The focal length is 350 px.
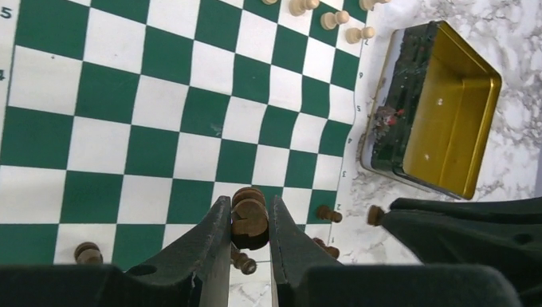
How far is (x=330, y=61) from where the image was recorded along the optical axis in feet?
1.152

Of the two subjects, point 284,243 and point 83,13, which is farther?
point 83,13

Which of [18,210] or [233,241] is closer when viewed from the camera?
[233,241]

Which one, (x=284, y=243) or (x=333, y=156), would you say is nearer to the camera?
(x=284, y=243)

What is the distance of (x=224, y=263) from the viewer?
9.9 centimetres

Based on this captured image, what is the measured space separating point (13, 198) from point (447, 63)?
488 millimetres

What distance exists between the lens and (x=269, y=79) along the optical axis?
0.311m

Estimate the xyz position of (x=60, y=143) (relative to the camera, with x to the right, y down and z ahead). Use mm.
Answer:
(-139, -6, 225)

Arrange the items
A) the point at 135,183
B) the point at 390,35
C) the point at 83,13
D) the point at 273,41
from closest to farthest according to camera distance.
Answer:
the point at 83,13, the point at 135,183, the point at 273,41, the point at 390,35

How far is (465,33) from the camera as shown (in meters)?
0.492

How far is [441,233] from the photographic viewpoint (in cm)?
21.2

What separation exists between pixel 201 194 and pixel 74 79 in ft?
0.410

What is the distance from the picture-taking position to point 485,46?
1.737 feet

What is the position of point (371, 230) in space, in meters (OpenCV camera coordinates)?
(0.122, 0.094, 0.421)

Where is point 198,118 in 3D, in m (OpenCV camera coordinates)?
(-0.059, -0.028, 0.278)

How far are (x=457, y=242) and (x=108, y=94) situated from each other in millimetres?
247

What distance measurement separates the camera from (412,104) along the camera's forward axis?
35.7 centimetres

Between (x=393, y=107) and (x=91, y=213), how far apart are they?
0.308 metres

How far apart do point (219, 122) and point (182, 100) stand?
1.43 inches

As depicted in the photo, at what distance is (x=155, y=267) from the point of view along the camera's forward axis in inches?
2.90

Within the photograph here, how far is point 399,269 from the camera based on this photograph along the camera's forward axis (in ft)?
0.113

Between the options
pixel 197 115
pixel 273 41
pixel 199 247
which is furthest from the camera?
pixel 273 41
